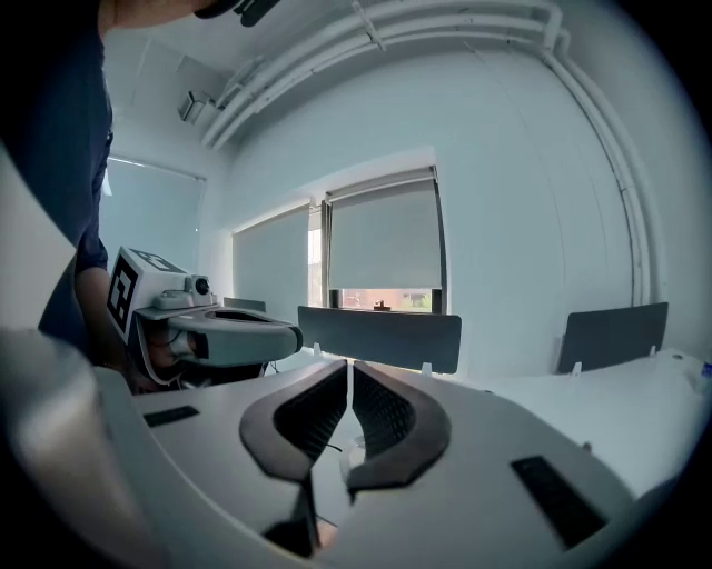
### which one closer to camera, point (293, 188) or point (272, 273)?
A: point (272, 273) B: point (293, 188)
B

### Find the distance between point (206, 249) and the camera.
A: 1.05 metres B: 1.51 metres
B

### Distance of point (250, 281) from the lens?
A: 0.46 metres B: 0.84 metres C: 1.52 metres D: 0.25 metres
C

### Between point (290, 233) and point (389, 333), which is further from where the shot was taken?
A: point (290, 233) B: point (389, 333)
A

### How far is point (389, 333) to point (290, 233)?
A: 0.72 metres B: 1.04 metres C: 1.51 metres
B

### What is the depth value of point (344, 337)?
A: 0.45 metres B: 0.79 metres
B

